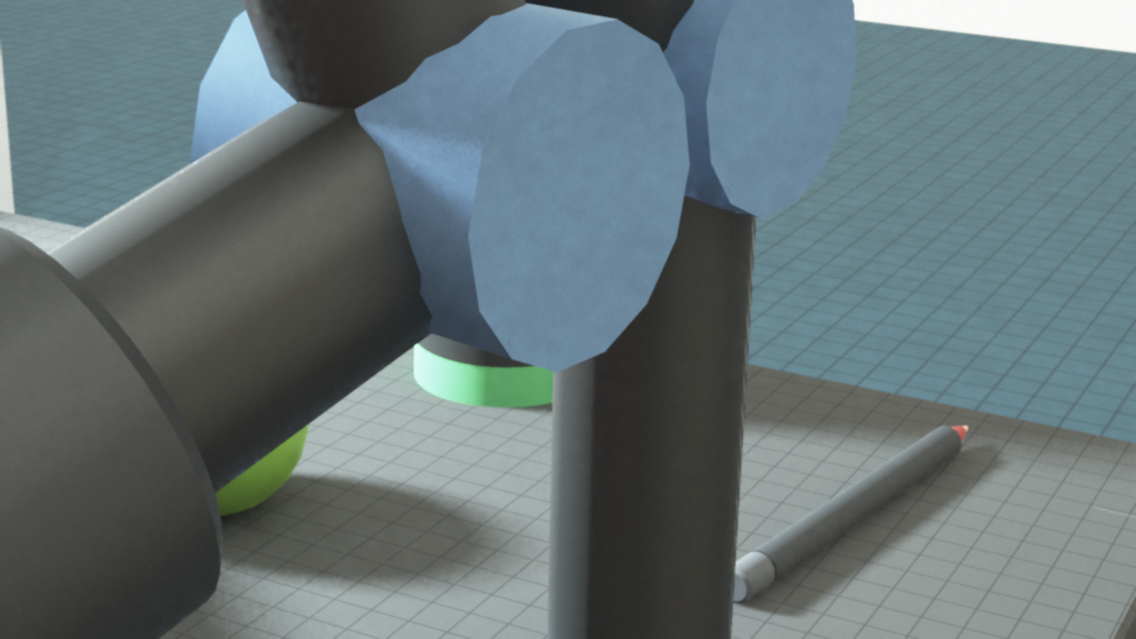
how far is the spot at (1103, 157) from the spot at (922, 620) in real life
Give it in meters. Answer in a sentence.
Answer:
It comes to 3.486 meters.
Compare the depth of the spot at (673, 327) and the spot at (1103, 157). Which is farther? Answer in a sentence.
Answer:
That would be the spot at (1103, 157).
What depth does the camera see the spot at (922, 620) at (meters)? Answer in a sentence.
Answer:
It's 0.531 meters away.
